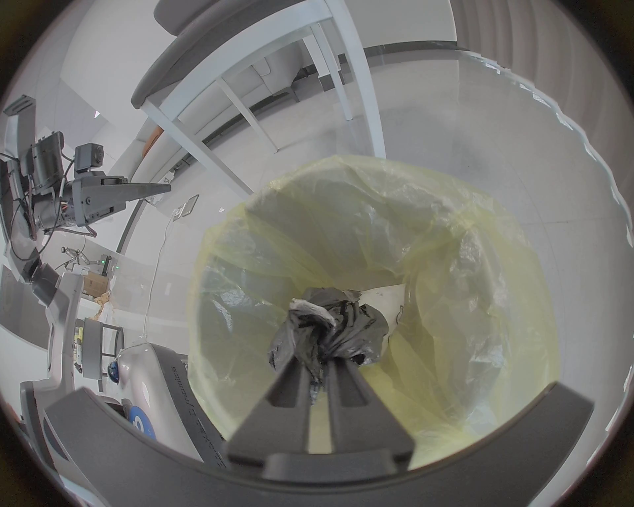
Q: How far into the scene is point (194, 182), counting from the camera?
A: ~1011 millimetres
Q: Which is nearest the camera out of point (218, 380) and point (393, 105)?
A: Point (218, 380)
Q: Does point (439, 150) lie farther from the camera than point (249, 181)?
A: Nope
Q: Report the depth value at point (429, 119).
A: ~412 millimetres
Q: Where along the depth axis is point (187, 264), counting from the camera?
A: ~619 millimetres
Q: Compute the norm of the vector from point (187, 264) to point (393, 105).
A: ~1058 millimetres
